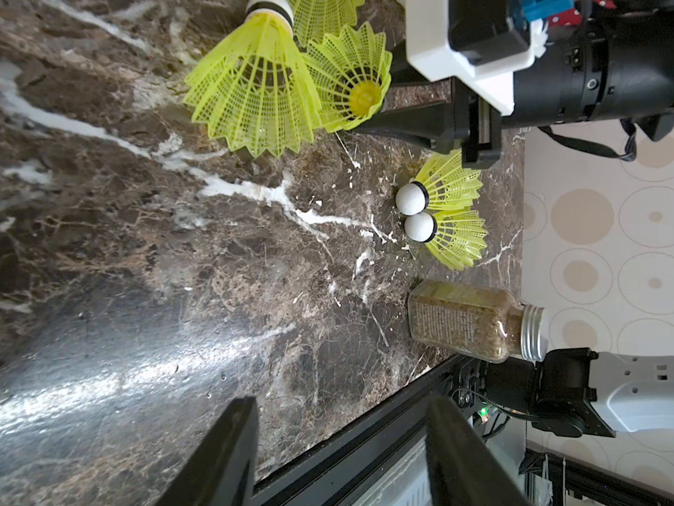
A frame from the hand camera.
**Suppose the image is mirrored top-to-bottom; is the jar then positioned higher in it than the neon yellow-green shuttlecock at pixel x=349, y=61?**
yes

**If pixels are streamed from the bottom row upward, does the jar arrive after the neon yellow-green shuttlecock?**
no

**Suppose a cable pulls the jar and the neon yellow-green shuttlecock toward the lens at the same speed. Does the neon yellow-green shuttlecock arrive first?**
yes

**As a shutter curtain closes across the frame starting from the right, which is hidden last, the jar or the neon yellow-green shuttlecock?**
the neon yellow-green shuttlecock

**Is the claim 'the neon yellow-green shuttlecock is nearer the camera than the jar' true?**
yes

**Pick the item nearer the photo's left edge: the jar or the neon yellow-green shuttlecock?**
the neon yellow-green shuttlecock

